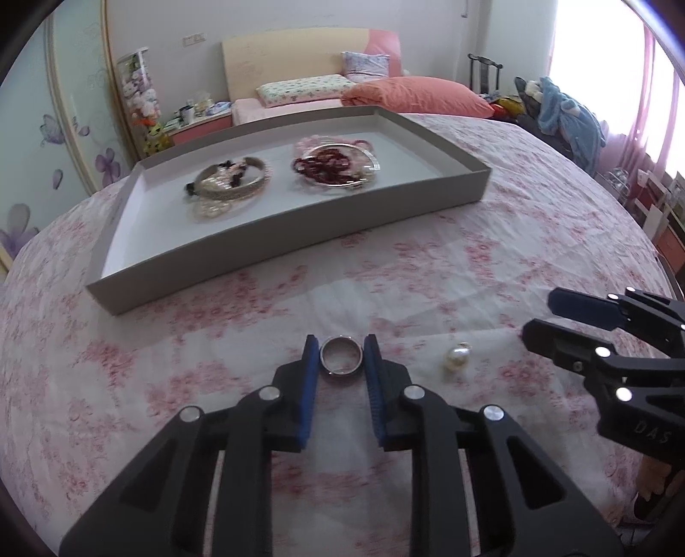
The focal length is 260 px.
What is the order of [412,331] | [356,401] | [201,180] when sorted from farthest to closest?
[201,180] → [412,331] → [356,401]

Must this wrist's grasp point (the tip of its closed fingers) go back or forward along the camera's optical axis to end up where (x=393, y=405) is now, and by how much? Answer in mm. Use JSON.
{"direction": "back", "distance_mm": 57}

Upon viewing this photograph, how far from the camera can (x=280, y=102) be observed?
1.345 metres

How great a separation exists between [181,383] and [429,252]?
0.170 m

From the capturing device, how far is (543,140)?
123.7 cm

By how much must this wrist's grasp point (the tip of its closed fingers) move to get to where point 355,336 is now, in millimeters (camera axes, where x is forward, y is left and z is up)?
(1, -8, 6)

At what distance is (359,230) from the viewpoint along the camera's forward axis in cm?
17.7

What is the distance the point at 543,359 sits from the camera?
0.117 metres

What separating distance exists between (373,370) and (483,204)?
195 mm

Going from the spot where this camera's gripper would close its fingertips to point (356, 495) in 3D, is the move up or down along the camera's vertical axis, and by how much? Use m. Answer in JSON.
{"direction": "down", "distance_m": 0.056}

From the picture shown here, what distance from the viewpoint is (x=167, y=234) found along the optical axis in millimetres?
182

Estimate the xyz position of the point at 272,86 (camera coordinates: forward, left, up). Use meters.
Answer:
(1.414, 0.477, 1.330)

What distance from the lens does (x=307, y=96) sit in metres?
1.374

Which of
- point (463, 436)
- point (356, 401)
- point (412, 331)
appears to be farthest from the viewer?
point (412, 331)

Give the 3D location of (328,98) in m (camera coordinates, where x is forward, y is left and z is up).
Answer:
(1.427, 0.088, 1.181)

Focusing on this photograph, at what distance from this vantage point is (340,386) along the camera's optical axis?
0.378ft

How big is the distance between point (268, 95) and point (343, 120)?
1.500 metres

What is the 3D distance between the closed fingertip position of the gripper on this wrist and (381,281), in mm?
47

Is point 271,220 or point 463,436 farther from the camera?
point 271,220

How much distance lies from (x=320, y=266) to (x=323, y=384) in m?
0.072

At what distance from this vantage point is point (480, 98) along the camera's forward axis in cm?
100.0

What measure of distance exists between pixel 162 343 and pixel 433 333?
6.07 inches

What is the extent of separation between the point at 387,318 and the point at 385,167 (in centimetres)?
16.6

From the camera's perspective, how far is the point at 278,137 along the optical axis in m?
0.276

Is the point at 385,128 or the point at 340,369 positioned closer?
the point at 340,369

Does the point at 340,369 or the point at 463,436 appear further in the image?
the point at 340,369

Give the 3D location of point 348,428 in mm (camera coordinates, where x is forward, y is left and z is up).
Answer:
(102, -3, -65)
